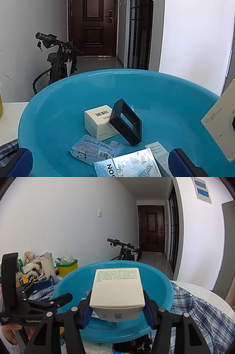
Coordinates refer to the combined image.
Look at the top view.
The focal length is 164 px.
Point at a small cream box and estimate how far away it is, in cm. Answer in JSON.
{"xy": [100, 120], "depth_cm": 28.7}
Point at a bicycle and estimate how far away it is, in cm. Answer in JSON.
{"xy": [58, 60], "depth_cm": 98.8}
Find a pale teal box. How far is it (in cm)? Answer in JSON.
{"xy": [163, 162], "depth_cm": 21.6}
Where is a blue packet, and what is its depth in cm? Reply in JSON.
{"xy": [93, 148], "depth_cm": 25.0}
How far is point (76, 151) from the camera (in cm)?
25.1
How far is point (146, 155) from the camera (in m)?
0.215
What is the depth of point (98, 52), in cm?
396.5
